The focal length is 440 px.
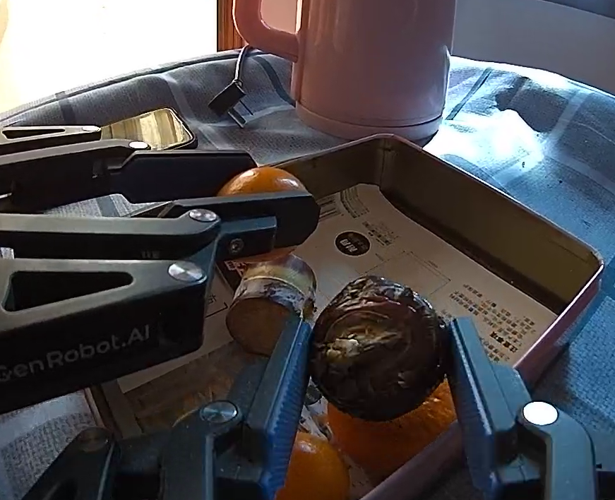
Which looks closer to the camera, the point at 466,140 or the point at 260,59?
the point at 466,140

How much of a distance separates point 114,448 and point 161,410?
92 millimetres

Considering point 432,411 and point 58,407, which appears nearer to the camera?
point 432,411

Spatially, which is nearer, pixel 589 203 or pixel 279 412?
pixel 279 412

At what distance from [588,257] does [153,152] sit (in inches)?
7.20

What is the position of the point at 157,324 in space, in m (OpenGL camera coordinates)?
(-0.029, -0.014, -0.079)

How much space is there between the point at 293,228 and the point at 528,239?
0.410ft

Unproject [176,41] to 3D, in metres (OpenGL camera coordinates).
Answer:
(-0.350, 0.516, -0.978)

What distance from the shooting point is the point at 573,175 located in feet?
0.932

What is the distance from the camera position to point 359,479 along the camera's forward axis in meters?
0.137

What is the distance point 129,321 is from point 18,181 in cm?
8.2

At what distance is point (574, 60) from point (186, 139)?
4.024 ft

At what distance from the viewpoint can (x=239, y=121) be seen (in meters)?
0.352

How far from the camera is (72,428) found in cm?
14.4

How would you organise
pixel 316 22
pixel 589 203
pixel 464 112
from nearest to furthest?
pixel 589 203, pixel 316 22, pixel 464 112

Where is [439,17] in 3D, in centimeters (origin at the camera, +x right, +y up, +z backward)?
(9.9, 18.3, -29.3)

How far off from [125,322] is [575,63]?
138.7cm

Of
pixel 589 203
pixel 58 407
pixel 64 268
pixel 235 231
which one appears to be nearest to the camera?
pixel 64 268

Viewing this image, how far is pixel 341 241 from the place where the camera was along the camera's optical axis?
237 mm

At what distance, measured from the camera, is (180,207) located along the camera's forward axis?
112mm

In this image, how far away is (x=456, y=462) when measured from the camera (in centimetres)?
14.2

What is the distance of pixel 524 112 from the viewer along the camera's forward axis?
0.337 metres

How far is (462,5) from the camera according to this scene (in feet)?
3.010
